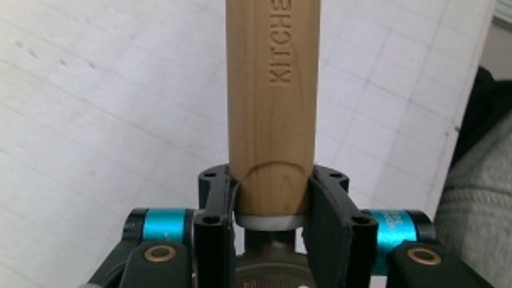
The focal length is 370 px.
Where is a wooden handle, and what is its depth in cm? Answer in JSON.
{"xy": [272, 2], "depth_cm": 8.7}
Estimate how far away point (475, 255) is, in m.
0.18
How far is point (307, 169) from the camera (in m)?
0.10
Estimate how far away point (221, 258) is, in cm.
7.4
